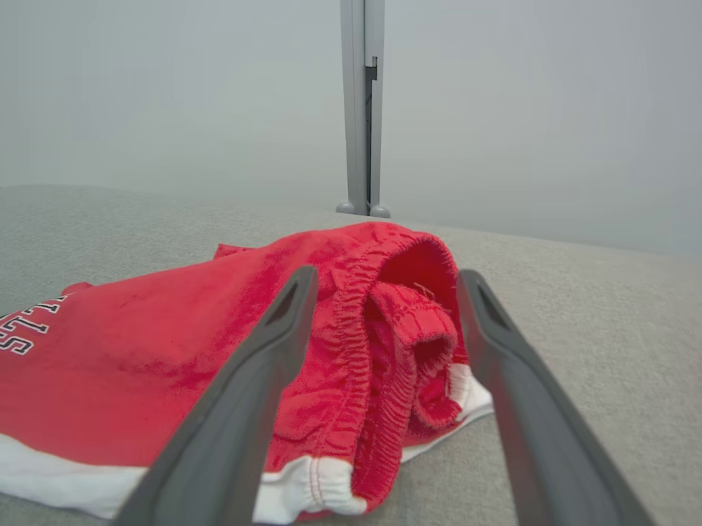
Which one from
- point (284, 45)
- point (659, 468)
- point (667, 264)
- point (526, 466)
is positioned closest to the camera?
point (526, 466)

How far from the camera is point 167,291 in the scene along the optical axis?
22.9 cm

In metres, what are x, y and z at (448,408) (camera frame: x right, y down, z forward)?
(0.047, 0.071, 0.170)

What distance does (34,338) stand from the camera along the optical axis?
0.720 ft

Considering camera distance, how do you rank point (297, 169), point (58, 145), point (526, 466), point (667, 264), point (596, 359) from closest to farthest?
point (526, 466), point (596, 359), point (667, 264), point (297, 169), point (58, 145)

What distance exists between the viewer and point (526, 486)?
59mm

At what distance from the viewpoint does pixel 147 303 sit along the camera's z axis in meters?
0.22

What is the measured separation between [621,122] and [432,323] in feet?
1.90

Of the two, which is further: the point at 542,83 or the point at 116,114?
the point at 116,114

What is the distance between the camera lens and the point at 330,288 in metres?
0.18

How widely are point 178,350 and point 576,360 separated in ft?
0.79

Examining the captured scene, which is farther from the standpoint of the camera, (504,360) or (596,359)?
(596,359)

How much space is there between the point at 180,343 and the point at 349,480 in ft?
0.40

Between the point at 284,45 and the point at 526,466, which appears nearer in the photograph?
the point at 526,466

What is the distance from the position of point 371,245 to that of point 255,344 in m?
0.11

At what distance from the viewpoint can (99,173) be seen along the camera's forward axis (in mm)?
870

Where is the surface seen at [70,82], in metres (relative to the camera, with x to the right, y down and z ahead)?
(-0.563, -0.363, 0.753)

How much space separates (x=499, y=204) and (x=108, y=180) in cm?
86.6

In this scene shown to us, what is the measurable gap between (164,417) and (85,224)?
32.1cm

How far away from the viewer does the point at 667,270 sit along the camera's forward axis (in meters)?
0.31

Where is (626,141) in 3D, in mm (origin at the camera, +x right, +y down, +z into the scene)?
(430, -192, 510)

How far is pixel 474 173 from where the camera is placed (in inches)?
24.35

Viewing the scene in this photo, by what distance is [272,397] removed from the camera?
76 mm
